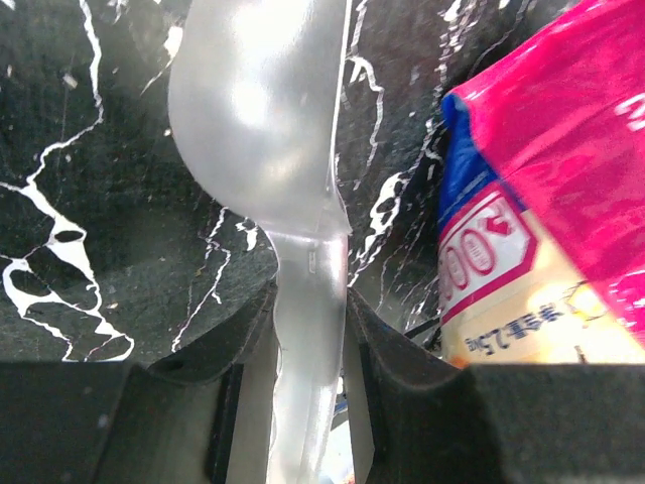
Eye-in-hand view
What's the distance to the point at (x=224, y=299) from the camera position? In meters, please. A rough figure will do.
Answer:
Looks like 0.19 meters.
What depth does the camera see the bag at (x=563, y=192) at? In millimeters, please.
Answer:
I'd estimate 173 millimeters.
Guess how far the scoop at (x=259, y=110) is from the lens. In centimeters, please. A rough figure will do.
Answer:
Depth: 12 centimeters.
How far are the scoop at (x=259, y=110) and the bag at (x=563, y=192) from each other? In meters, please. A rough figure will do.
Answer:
The distance is about 0.14 meters.
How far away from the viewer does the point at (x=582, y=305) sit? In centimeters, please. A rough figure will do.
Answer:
Approximately 17 centimeters.
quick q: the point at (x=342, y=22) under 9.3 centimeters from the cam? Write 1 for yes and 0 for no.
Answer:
0
